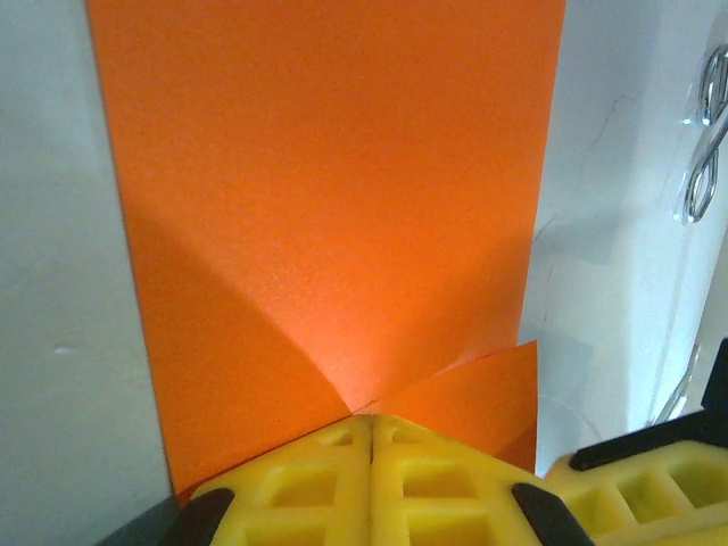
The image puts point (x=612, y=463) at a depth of 0.101 m.
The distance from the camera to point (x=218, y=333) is 0.064 m.
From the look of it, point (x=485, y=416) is 0.133 m from the camera.
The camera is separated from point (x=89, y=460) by 0.055 m.
